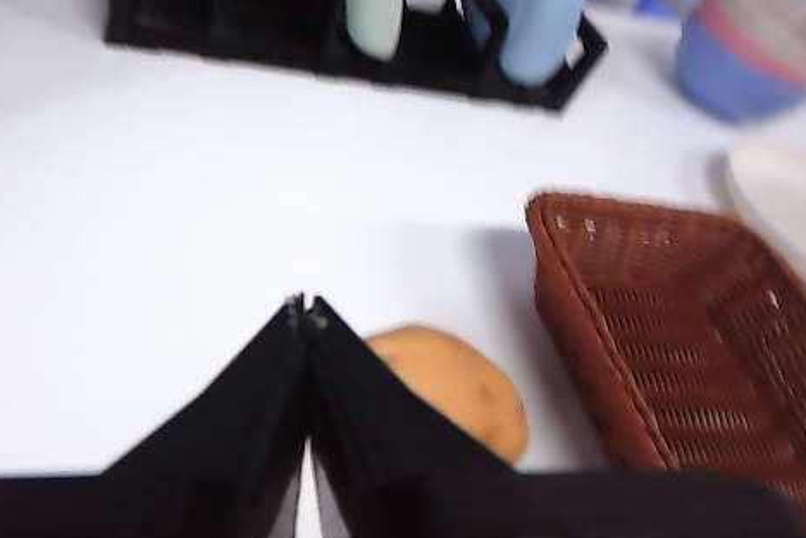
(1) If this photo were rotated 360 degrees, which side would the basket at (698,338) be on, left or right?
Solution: right
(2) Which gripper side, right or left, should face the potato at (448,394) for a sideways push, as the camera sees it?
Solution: right
